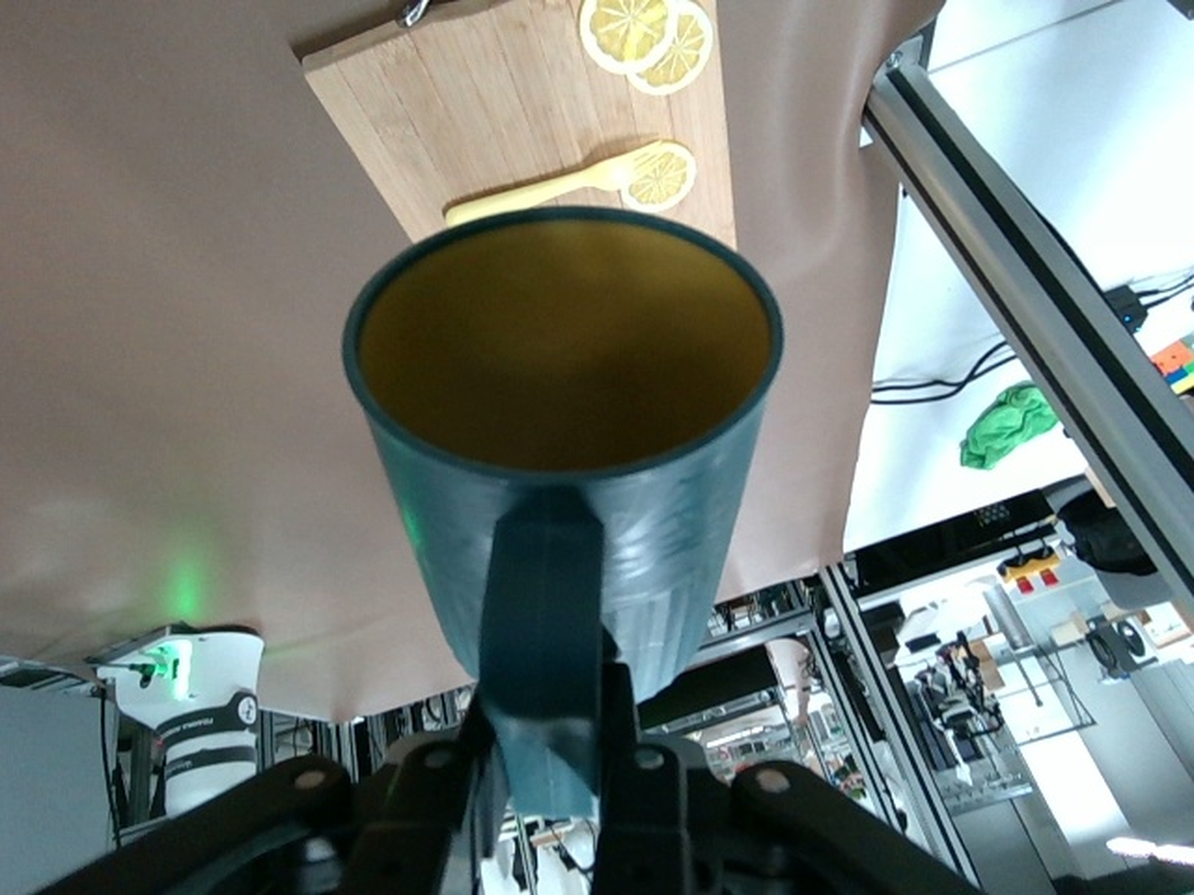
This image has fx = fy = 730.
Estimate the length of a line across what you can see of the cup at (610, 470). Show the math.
Actual size ≈ 10.6 cm
Opposite edges: (514, 213), (683, 665)
Size in the image = √((683 - 514)² + (665 - 213)²) = 483 px
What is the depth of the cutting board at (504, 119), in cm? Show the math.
Actual size ≈ 25.7 cm
Opposite edges: (332, 118), (724, 122)
Size in the image = √((724 - 332)² + (122 - 118)²) = 392 px
Distance from the camera = focal length × actual size / size in the image = 730 × 25.7 / 392 = 47.9 cm
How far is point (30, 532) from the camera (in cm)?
71.8
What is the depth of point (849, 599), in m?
1.599
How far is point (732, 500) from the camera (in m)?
0.135
